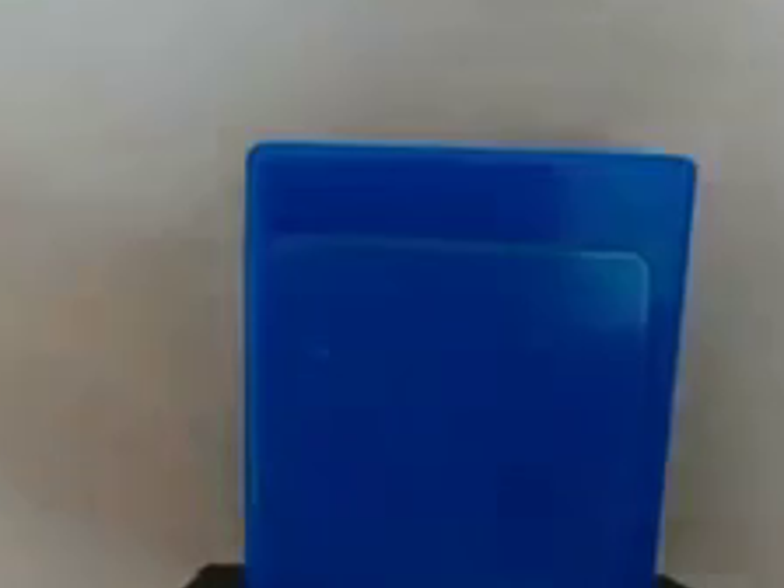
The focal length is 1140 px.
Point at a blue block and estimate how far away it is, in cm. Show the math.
Pixel: (463, 274)
Edge pixels: (246, 493), (658, 506)
Size in the image = sqrt((658 - 246)**2 + (506 - 493)**2) = 412 px
True size ~ 3.4 cm
Distance = focal length * true size / size in the image = 1140 * 3.4 / 412 = 9.4 cm
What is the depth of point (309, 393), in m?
0.091
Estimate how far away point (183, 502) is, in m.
0.120
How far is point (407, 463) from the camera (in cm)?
9.2
